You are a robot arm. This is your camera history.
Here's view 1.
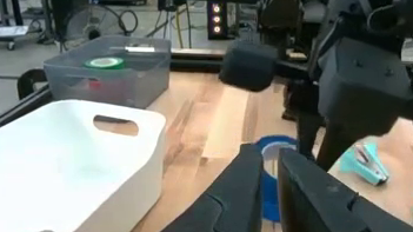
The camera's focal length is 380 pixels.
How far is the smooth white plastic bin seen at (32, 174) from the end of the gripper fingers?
Approximately 334 millimeters

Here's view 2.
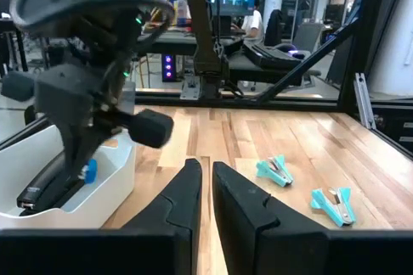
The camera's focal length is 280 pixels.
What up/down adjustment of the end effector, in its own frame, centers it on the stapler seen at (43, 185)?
132 millimeters down

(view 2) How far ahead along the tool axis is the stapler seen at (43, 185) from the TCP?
Approximately 197 millimeters

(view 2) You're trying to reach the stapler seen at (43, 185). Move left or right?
Left

